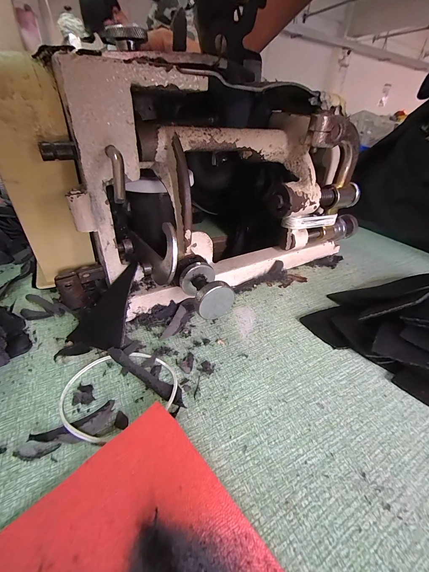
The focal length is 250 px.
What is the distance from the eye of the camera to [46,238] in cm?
17.6

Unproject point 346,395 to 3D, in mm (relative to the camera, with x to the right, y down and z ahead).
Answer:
(73, 60, 138)

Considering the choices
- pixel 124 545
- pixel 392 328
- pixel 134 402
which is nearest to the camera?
pixel 124 545

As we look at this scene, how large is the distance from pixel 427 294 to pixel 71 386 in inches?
8.72

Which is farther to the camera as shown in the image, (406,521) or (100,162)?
(100,162)

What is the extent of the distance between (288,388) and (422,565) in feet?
0.238

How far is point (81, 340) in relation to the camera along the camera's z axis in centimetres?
15.8

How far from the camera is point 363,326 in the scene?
165 millimetres

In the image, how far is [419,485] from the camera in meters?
0.104

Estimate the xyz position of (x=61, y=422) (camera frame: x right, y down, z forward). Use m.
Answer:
(-0.074, 0.066, 0.120)

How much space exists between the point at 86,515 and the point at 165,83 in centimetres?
20.0

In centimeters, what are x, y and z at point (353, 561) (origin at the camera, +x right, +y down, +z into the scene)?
(4.8, 9.4, 8.5)

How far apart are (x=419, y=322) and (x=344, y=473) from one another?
0.095 metres

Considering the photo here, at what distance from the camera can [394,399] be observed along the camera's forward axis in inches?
5.38

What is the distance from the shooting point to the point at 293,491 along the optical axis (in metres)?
0.101

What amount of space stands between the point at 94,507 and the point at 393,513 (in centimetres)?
11.4

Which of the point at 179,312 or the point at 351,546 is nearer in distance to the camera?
the point at 351,546

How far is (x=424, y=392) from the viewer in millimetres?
138

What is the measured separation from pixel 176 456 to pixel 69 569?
0.143ft

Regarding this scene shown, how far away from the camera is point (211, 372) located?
0.147 metres

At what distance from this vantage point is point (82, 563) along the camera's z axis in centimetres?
8.1

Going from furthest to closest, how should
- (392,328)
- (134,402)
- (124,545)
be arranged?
1. (392,328)
2. (134,402)
3. (124,545)
